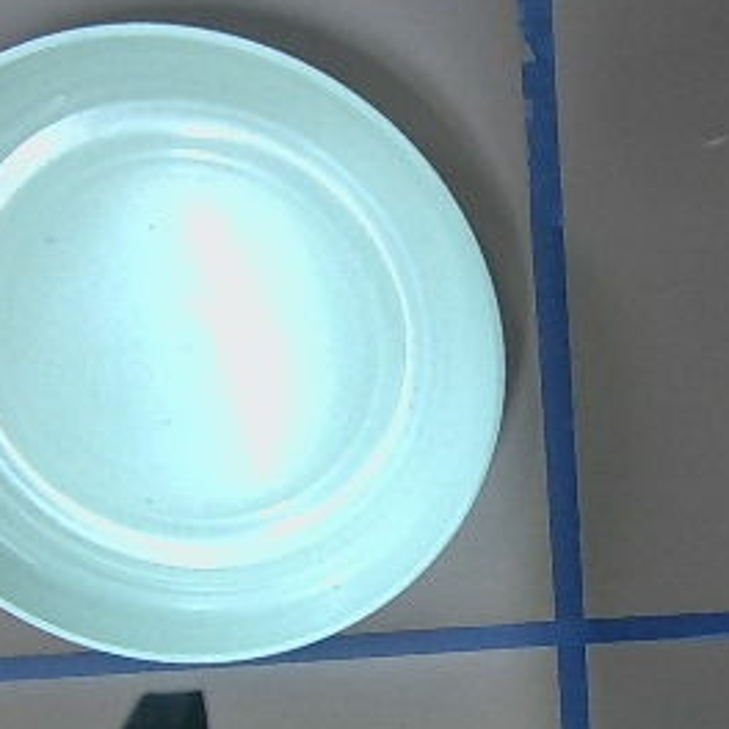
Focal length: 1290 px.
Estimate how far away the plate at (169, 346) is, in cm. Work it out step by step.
True size ≈ 19.5 cm
Opposite edges: (168, 26), (168, 658)
Size in the image = 658 - 26 = 632 px
Distance = focal length · true size / size in the image = 1290 · 19.5 / 632 = 39.8 cm
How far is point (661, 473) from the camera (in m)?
0.417
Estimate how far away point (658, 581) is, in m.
0.432
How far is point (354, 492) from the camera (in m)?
0.410
